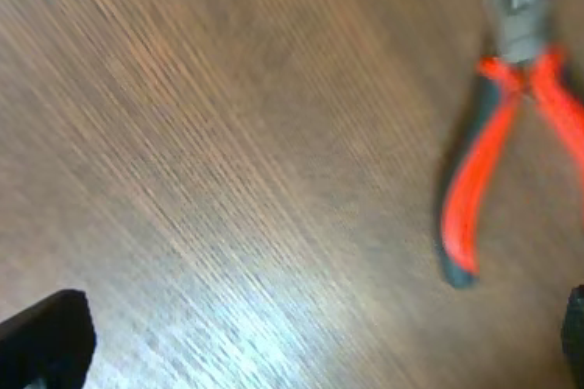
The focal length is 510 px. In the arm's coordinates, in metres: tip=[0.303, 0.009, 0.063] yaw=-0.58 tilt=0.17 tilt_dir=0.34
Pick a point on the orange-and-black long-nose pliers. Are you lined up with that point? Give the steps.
Orange-and-black long-nose pliers: pixel (522, 67)
Spot straight below the gripper: (304, 164)
Offset right in the image ≈ 0.072 m
Offset up in the image ≈ 0.031 m
Image right, in the arm's axes = (cos(yaw), sin(yaw)) = (cos(-0.58), sin(-0.58)) = (0.836, -0.548)
Image up, in the arm's axes = (-sin(yaw), cos(yaw)) = (0.548, 0.836)
Move = offset right × image right + offset up × image up = 0.072 × (0.836, -0.548) + 0.031 × (0.548, 0.836) = (0.077, -0.014) m
Target = tip + move = (0.303, 0.009) + (0.077, -0.014) = (0.380, -0.005) m
Distance to move = √(0.077² + (-0.014)²) = 0.078 m
Lined up (within 0.02 m)? 0.078 ≥ 0.02, so no
